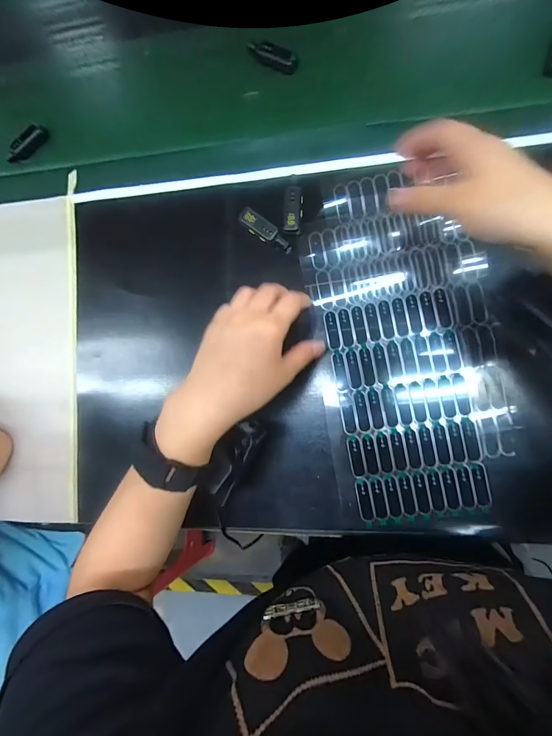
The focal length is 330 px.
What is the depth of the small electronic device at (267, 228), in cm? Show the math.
Endpoints: (240, 213), (291, 249)
Actual size ≈ 6.3 cm
Apparent size = √((291 − 240)² + (249 − 213)²) = 62 px
Distance from the camera = focal length × actual size / apparent size = 330 × 6.3 / 62 = 33.5 cm
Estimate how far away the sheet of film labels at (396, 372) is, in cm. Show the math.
Endpoints: (377, 172), (442, 528)
Actual size ≈ 34.5 cm
Apparent size = √((442 − 377)² + (528 − 172)²) = 362 px
Distance from the camera = focal length × actual size / apparent size = 330 × 34.5 / 362 = 31.5 cm
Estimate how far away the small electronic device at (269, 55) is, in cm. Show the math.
Endpoints: (246, 46), (298, 67)
Actual size ≈ 6.0 cm
Apparent size = √((298 − 246)² + (67 − 46)²) = 56 px
Distance from the camera = focal length × actual size / apparent size = 330 × 6.0 / 56 = 35.4 cm
